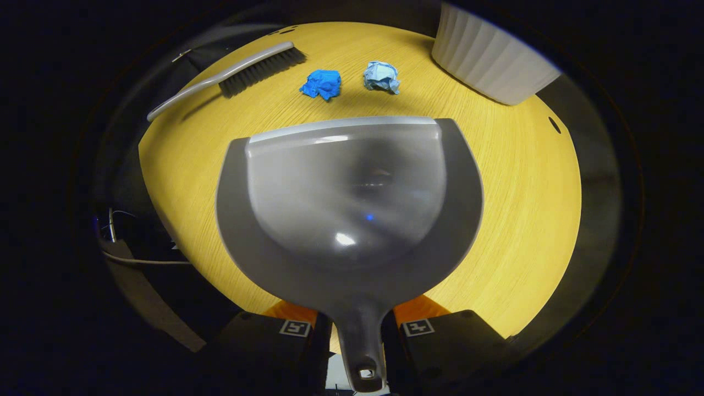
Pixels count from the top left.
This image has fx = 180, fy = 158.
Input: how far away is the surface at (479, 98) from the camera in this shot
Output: Around 16.4 cm.
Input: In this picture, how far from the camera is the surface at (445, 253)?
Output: Around 11.0 cm.
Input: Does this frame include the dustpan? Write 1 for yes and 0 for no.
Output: 1
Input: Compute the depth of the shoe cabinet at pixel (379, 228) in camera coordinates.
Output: Not in the image.
